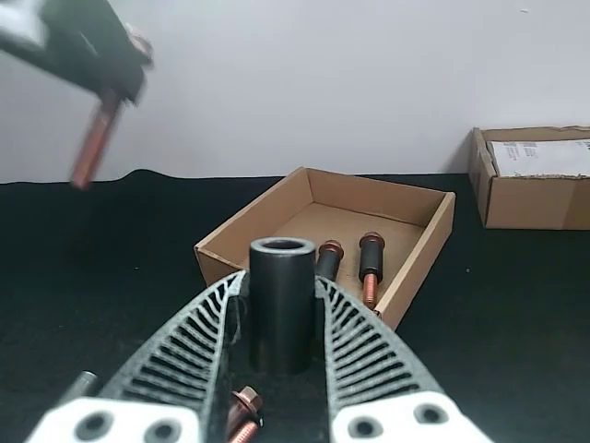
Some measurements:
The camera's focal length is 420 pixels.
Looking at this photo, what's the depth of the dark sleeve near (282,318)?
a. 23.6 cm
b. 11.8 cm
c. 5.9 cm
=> b. 11.8 cm
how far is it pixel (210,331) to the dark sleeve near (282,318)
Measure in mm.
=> 23 mm.
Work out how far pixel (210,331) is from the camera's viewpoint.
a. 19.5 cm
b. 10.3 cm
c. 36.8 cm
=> b. 10.3 cm
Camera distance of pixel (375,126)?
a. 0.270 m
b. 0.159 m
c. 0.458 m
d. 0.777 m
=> c. 0.458 m
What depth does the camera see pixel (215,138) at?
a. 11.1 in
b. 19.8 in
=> b. 19.8 in
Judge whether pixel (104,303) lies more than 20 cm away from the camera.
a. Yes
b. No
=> a. Yes
